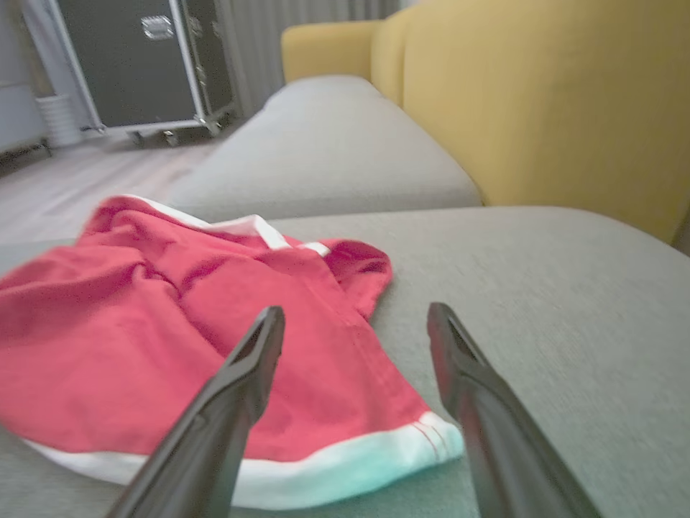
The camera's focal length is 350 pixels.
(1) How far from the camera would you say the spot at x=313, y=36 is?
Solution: Its depth is about 2.408 m.
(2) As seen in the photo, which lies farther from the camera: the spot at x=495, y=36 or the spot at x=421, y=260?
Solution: The spot at x=495, y=36 is farther.
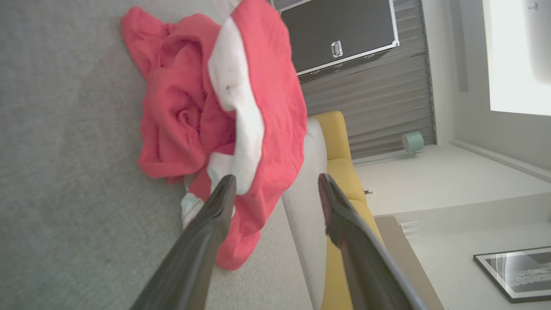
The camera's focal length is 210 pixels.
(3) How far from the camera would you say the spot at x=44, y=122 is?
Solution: Its depth is about 0.102 m.
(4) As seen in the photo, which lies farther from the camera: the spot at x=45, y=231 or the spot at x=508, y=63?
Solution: The spot at x=508, y=63 is farther.
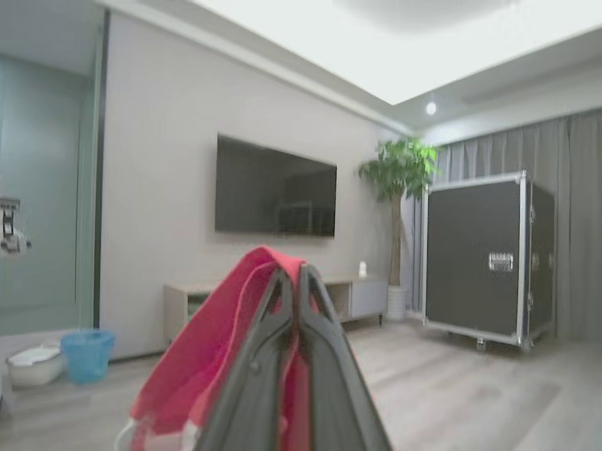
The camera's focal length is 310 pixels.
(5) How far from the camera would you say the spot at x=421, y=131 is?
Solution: Its depth is about 3.872 m.
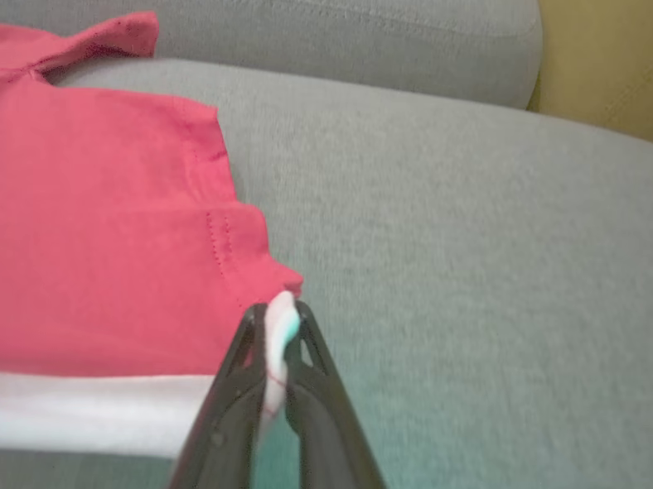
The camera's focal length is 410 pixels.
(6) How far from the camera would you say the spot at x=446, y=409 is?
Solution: Its depth is about 0.149 m.
